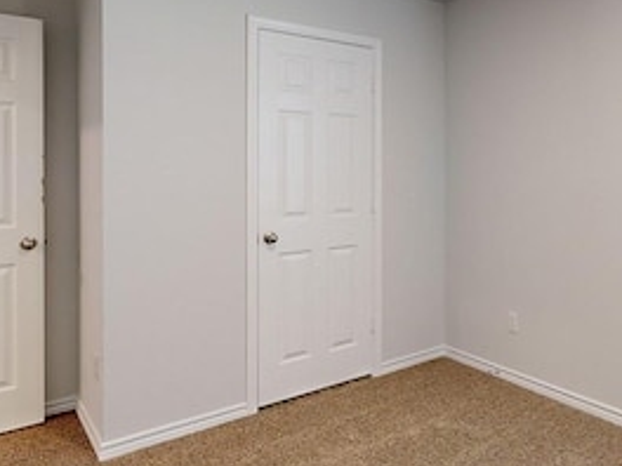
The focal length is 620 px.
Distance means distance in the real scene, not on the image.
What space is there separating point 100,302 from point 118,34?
1.18m

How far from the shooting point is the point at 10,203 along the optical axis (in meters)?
3.39

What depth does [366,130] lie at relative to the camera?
370cm

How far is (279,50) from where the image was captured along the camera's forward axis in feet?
11.0

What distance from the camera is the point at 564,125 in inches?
119

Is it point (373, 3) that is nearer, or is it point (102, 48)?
point (102, 48)

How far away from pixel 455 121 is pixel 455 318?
128cm

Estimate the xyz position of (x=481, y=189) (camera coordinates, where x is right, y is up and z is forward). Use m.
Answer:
(1.05, 0.26, 3.68)

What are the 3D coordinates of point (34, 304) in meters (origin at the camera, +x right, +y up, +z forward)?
(-1.25, -0.32, 3.48)

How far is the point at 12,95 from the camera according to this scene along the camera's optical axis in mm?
3328

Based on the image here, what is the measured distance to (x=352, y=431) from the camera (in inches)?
123

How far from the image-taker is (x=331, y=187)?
3.63 m

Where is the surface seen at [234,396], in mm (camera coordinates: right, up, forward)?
(-326, -799, 3402)

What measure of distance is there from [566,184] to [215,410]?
209 cm

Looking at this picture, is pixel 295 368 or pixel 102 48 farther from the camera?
pixel 295 368

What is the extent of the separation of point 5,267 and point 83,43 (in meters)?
1.12

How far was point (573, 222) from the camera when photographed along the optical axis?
304cm

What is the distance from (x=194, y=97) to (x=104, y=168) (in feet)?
1.67

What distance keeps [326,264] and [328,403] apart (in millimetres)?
741

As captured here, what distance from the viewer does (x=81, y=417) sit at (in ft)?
11.5
